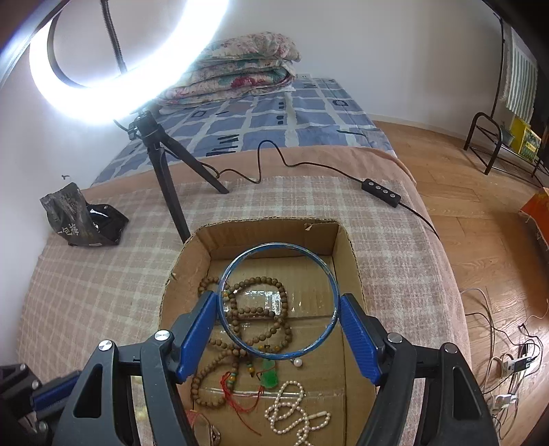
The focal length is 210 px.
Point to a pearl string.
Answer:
(292, 412)

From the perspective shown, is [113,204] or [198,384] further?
[113,204]

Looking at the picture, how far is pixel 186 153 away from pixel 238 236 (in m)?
0.149

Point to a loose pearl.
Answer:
(297,362)

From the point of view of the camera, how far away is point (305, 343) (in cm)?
19.4

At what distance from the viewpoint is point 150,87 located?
147 millimetres

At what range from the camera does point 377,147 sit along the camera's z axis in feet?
1.452

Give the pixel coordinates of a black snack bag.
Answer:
(81, 220)

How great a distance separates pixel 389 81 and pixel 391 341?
1.645 m

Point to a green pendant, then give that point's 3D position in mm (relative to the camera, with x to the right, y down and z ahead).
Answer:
(270, 376), at (-6, 135, 174)

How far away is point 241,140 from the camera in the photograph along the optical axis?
1.682ft

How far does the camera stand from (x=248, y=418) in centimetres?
14.8

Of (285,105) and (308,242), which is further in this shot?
(285,105)

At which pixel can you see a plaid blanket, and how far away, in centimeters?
(103, 281), 26.6 centimeters

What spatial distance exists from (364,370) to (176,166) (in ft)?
1.686

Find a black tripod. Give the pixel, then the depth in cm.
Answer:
[165,172], 23.6 cm

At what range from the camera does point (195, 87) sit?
0.758 m

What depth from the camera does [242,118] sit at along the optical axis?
2.094 ft

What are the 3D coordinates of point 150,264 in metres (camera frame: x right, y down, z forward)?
(-0.191, 0.040, 0.279)

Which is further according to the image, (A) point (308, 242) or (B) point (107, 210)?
(B) point (107, 210)

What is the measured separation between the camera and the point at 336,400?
0.152 meters

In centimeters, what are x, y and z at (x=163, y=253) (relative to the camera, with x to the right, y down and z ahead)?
(-17.2, 2.2, 29.1)

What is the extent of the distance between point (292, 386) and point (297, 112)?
28.81 inches
